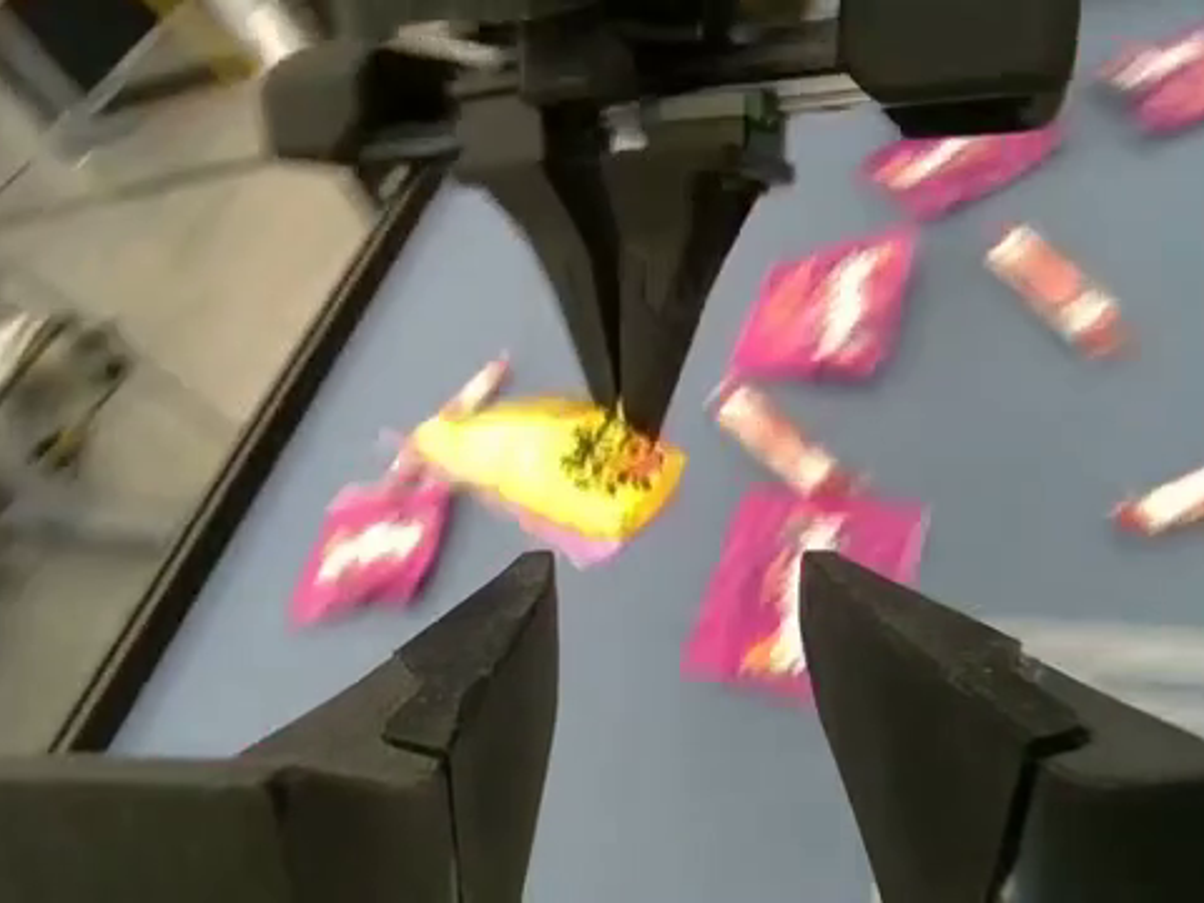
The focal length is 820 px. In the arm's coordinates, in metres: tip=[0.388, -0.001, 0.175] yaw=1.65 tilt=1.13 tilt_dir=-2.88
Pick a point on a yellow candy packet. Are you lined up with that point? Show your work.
Yellow candy packet: at (553, 452)
Going straight down, the gripper lands: below the picture
Offset right in the picture ≈ -0.036 m
Offset up in the picture ≈ 0.066 m
Picture right, in the arm's axes = (cos(yaw), sin(yaw)) = (cos(1.65), sin(1.65)) = (-0.079, 0.997)
Picture up, in the arm's axes = (-sin(yaw), cos(yaw)) = (-0.997, -0.079)
Move = offset right * picture right + offset up * picture up = -0.036 * (-0.079, 0.997) + 0.066 * (-0.997, -0.079) = (-0.063, -0.041) m
Target = tip + move = (0.388, -0.001) + (-0.063, -0.041) = (0.325, -0.042) m
Distance to move = sqrt((-0.063)^2 + (-0.041)^2) = 0.075 m
Lined up (within 0.02 m)? 0.075 >= 0.02, so no
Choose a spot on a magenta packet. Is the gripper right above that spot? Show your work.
Magenta packet: at (818, 329)
Going straight down, the gripper lands: below the picture
Offset right in the picture ≈ 0.032 m
Offset up in the picture ≈ 0.234 m
Picture right, in the arm's axes = (cos(yaw), sin(yaw)) = (cos(1.65), sin(1.65)) = (-0.079, 0.997)
Picture up, in the arm's axes = (-sin(yaw), cos(yaw)) = (-0.997, -0.079)
Move = offset right * picture right + offset up * picture up = 0.032 * (-0.079, 0.997) + 0.234 * (-0.997, -0.079) = (-0.236, 0.013) m
Target = tip + move = (0.388, -0.001) + (-0.236, 0.013) = (0.152, 0.012) m
Distance to move = sqrt((-0.236)^2 + 0.013^2) = 0.236 m
Lined up (within 0.02 m)? 0.236 >= 0.02, so no
